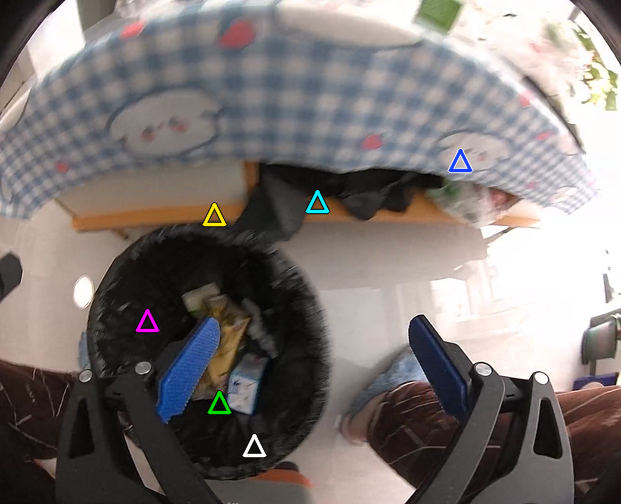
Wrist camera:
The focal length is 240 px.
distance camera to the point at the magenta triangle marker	27 cm.
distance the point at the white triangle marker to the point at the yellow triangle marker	32 cm.
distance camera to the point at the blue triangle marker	24 cm.
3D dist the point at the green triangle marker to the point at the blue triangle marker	50 cm.
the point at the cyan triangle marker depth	37 cm.
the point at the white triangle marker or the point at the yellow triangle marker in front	The point at the white triangle marker.
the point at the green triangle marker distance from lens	31 cm.
